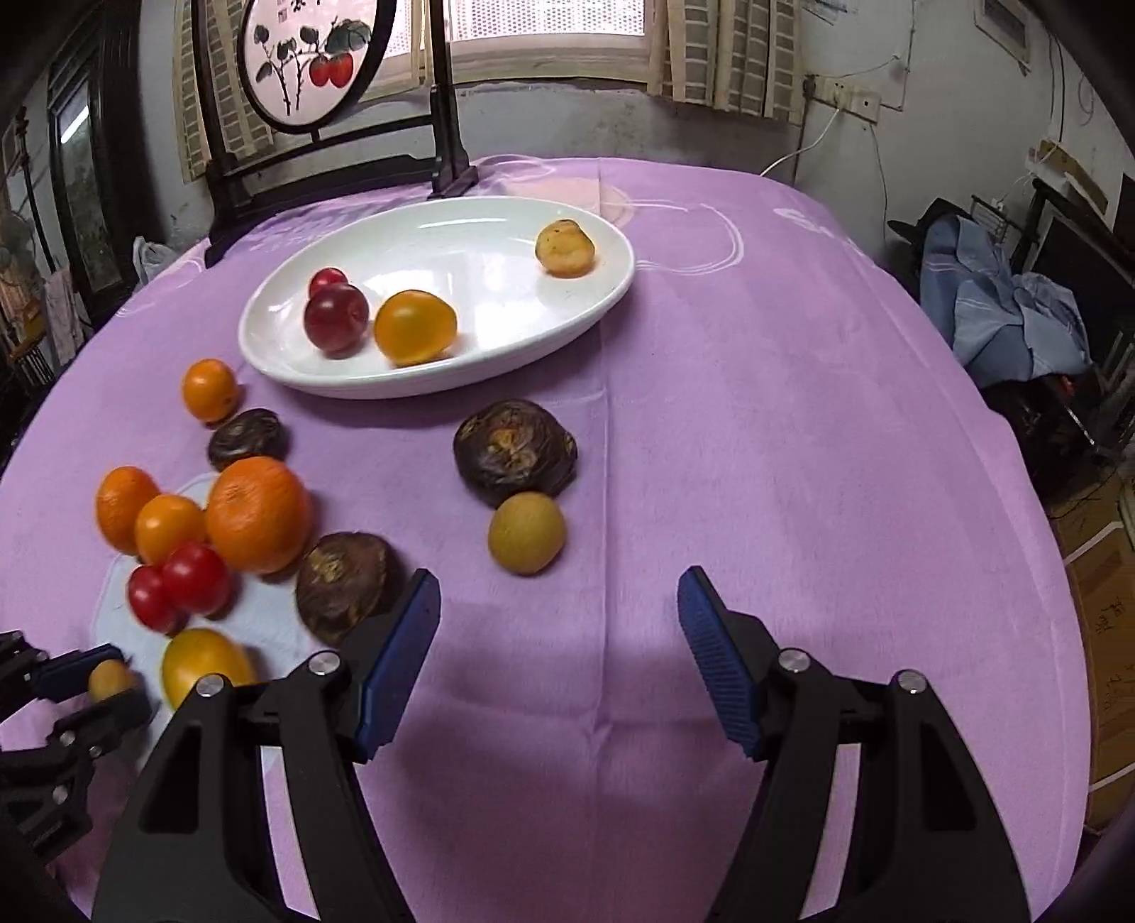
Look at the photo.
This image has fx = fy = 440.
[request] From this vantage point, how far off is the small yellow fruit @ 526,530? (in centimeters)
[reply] Its depth is about 14 centimeters.
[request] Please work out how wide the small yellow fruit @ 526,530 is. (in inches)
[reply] Roughly 1 inch.
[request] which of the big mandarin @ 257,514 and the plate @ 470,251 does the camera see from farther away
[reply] I think the plate.
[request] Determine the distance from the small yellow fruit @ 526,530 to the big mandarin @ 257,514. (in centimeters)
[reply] About 10 centimeters.
